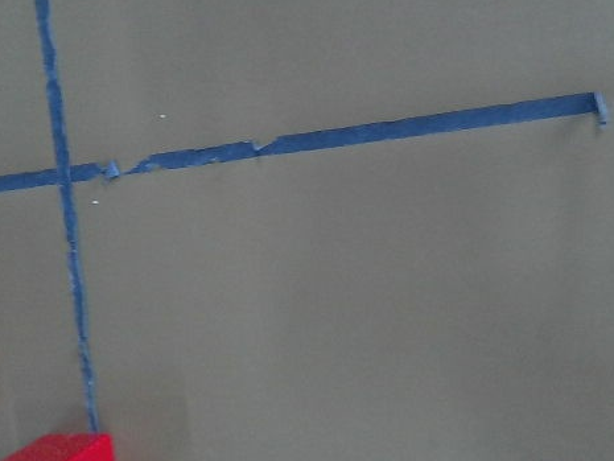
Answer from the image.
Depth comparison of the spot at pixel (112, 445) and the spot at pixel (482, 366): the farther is the spot at pixel (112, 445).
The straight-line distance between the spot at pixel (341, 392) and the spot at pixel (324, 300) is 5.3cm.
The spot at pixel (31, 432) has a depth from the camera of 40.7cm.
